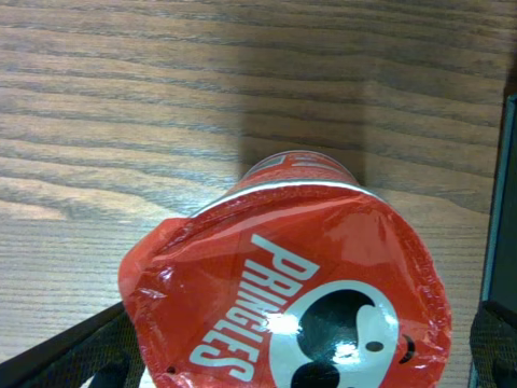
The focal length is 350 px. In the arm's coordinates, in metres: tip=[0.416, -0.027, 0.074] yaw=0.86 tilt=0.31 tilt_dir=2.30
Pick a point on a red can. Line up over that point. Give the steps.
Red can: pixel (283, 295)
Spot straight below the gripper: (306, 318)
Offset right in the picture ≈ -0.006 m
Offset up in the picture ≈ 0.015 m
Picture right, in the arm's axes = (cos(yaw), sin(yaw)) = (cos(0.86), sin(0.86)) = (0.652, 0.758)
Picture up, in the arm's axes = (-sin(yaw), cos(yaw)) = (-0.758, 0.652)
Move = offset right * picture right + offset up * picture up = -0.006 * (0.652, 0.758) + 0.015 * (-0.758, 0.652) = (-0.015, 0.005) m
New position = tip + move = (0.416, -0.027) + (-0.015, 0.005) = (0.401, -0.022) m
Distance to move = sqrt((-0.015)^2 + 0.005^2) = 0.016 m
Lined up to begin with (within 0.02 m)? 0.016 < 0.02, so yes
